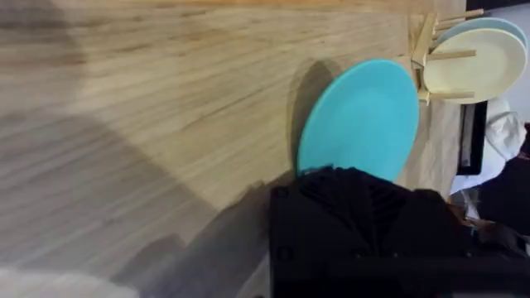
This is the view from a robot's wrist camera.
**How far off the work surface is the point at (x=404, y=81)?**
5.2 centimetres

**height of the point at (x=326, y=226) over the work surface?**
5.2 centimetres

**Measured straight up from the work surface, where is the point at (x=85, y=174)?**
0.0 centimetres

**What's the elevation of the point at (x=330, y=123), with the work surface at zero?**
2.5 centimetres

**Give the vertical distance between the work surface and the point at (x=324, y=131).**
2.3 centimetres

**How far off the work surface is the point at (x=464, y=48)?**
5.7 centimetres

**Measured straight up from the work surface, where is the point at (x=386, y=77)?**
4.5 centimetres

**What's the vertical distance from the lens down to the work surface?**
9.8 centimetres

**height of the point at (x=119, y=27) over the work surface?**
0.0 centimetres

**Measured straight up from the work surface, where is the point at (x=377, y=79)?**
4.2 centimetres

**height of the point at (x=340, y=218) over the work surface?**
5.3 centimetres

